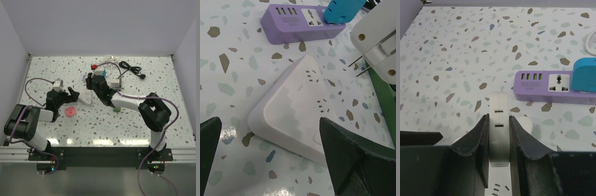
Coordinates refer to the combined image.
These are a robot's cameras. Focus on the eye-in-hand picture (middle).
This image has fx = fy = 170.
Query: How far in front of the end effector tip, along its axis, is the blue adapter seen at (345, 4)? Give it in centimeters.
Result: Approx. 19.2 centimeters
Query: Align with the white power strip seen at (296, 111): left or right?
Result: Right
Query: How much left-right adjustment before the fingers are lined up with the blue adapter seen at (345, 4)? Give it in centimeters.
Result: Right: 11.1 centimeters
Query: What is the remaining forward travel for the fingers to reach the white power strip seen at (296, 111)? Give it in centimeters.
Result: Approx. 2.7 centimeters
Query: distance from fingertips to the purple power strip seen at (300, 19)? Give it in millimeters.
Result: Approx. 179 millimeters
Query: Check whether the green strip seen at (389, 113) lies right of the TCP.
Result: Yes
